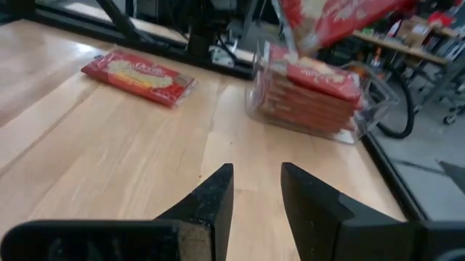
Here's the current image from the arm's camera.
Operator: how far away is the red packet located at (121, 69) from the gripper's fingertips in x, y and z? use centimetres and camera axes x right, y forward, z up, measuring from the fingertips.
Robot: (-20.3, 29.2, 12.6)
